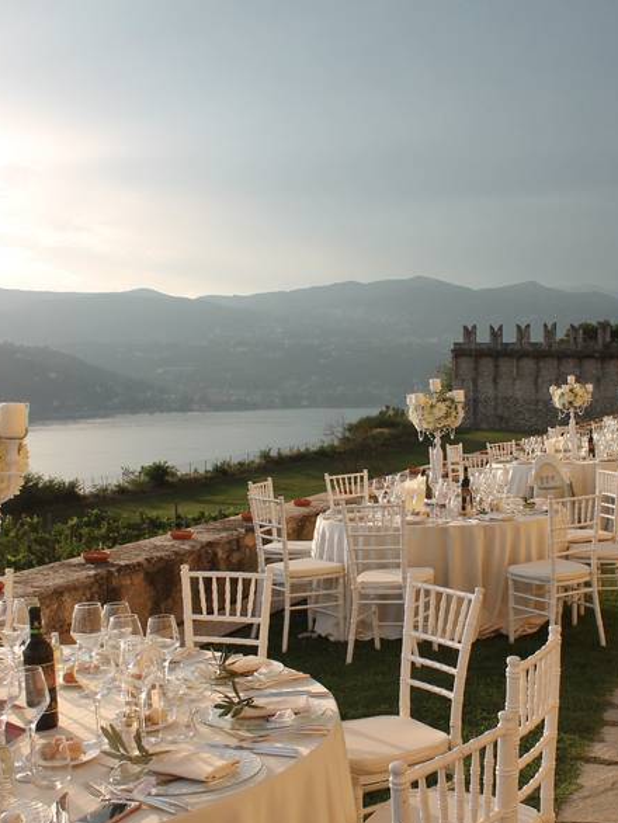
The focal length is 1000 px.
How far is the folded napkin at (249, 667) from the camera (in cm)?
303.1
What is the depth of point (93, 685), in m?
2.85
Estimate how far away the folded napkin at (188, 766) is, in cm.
221.7
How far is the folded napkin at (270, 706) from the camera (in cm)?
264.3
